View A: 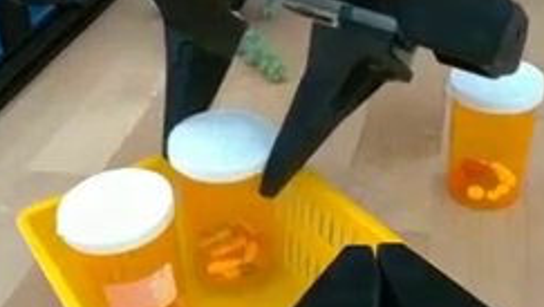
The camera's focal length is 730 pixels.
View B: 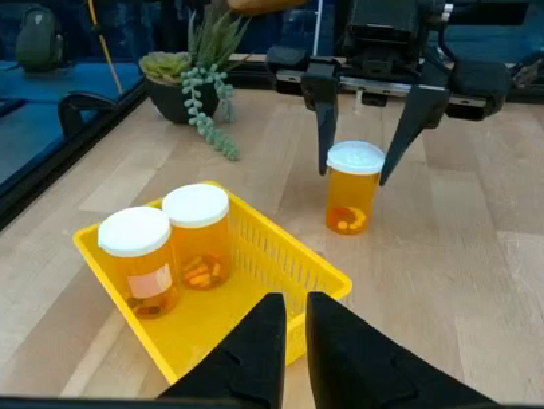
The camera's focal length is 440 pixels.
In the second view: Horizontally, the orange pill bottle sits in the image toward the right.
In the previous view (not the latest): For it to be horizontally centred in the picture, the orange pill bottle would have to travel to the left.
